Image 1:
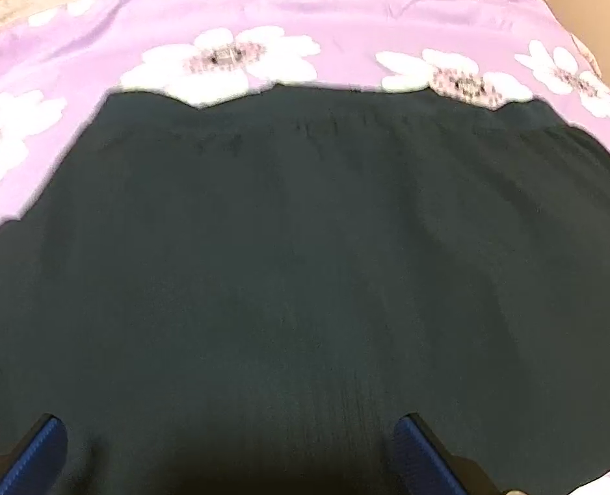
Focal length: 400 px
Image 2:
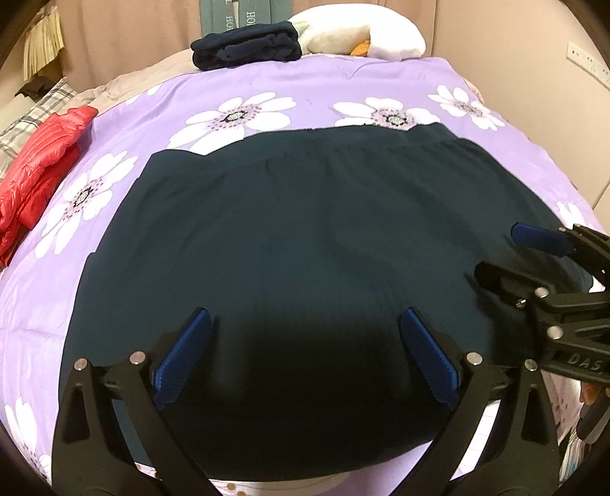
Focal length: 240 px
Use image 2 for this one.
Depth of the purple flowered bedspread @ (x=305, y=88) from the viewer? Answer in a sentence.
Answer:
The depth is 46.8 centimetres.
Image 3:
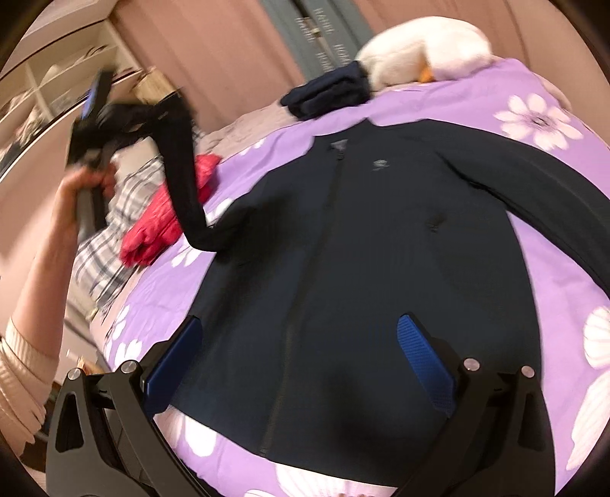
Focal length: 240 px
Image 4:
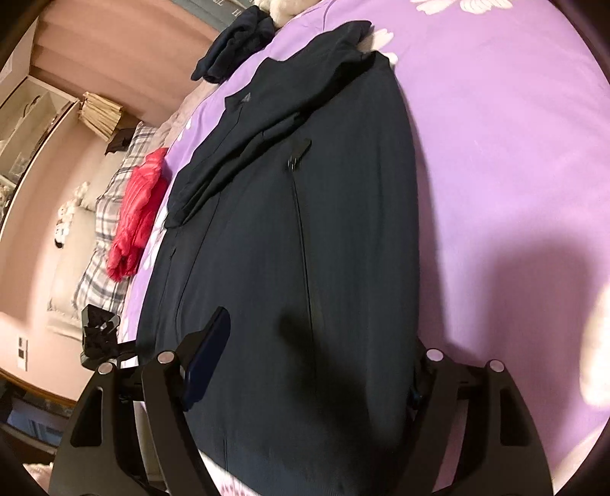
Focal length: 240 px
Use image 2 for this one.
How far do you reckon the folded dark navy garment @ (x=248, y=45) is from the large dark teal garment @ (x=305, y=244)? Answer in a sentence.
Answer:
They're about 58.2 centimetres apart.
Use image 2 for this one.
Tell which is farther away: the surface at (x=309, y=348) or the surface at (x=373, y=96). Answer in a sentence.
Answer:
My answer is the surface at (x=373, y=96).
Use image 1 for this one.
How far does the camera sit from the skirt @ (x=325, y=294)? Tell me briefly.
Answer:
Maybe 17.7 centimetres.
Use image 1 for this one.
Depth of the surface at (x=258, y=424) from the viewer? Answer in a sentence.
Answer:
That's 13.7 centimetres.
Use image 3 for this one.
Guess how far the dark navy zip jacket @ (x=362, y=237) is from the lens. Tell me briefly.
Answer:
About 29.2 centimetres from the camera.
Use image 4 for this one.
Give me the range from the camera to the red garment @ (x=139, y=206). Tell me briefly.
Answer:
Estimated at 71.4 centimetres.
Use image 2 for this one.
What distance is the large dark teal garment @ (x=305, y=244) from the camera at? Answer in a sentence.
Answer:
Its depth is about 16.2 centimetres.
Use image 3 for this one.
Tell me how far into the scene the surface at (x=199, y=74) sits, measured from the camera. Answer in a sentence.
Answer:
I'd estimate 118.3 centimetres.
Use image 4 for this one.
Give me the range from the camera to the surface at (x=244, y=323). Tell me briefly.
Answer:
Somewhere near 16.3 centimetres.
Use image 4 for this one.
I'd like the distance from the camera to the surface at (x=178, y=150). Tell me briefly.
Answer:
About 72.8 centimetres from the camera.
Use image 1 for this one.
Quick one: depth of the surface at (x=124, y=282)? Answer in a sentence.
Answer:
That's 17.2 centimetres.
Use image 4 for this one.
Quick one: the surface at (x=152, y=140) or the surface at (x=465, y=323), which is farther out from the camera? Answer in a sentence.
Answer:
The surface at (x=152, y=140) lies farther out.
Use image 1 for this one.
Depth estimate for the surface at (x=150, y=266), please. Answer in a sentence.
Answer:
The camera is 18.0 centimetres from the surface at (x=150, y=266).
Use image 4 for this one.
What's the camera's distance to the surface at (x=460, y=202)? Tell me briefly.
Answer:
Around 9.8 centimetres.
